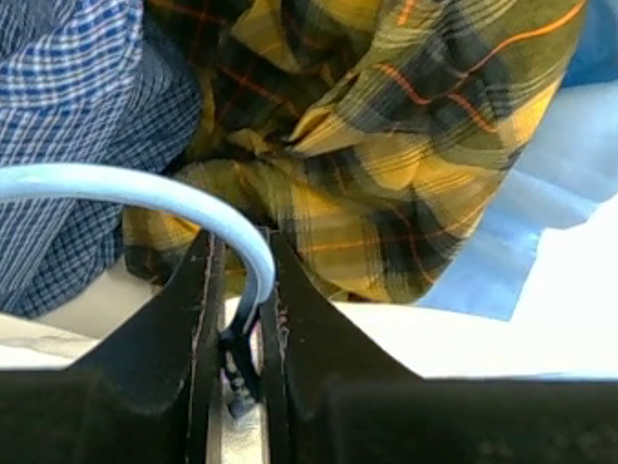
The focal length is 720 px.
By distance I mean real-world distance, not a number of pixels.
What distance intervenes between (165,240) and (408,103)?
21.8 centimetres

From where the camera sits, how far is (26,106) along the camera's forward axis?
0.222 meters

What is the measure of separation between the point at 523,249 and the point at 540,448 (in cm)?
52.0

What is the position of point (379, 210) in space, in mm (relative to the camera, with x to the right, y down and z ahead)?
(46, -15, 480)

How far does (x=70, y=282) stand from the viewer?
0.469 m

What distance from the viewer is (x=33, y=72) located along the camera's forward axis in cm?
21.2

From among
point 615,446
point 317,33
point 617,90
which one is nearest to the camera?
point 615,446

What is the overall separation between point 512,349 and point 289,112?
295 millimetres

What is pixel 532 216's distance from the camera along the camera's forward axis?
0.476 m

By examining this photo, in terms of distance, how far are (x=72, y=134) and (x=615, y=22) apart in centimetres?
25.0

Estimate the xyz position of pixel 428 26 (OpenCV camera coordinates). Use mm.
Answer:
(49, -84, 289)

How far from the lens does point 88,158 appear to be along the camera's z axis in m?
0.268

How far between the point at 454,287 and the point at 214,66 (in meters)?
0.272

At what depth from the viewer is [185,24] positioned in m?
0.534

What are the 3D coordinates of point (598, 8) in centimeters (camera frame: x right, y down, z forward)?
(13.7, -10.6, 33.8)

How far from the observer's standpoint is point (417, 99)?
1.054 ft

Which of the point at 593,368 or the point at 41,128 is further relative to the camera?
the point at 593,368

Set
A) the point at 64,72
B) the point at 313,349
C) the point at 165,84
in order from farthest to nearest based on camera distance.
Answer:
the point at 165,84
the point at 64,72
the point at 313,349

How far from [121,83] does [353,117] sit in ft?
0.446

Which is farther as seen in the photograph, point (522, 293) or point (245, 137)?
point (522, 293)

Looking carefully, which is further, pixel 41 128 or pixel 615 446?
pixel 41 128

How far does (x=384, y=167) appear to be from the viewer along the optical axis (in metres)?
0.399

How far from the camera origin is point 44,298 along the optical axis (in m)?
0.466
